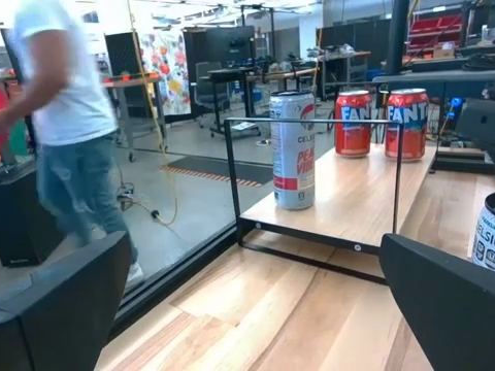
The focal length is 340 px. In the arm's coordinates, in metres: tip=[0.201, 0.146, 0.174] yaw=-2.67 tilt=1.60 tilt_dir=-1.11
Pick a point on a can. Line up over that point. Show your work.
Can: pixel (291, 103)
Going straight down, the gripper lands: below the picture
Error right in the picture: about 0.071 m
Error up in the picture: about 0.325 m
Picture right, in the arm's axes = (cos(yaw), sin(yaw)) = (cos(-2.67), sin(-2.67)) = (-0.891, -0.454)
Picture up, in the arm's axes = (-sin(yaw), cos(yaw)) = (0.454, -0.891)
Move = error right * picture right + error up * picture up = 0.071 * (-0.891, -0.454) + 0.325 * (0.454, -0.891) = (0.084, -0.322) m
Target = tip + move = (0.201, 0.146) + (0.084, -0.322) = (0.285, -0.176) m
Distance to move = sqrt(0.084^2 + (-0.322)^2) = 0.333 m
Already lined up (within 0.02 m)? 0.333 >= 0.02, so no
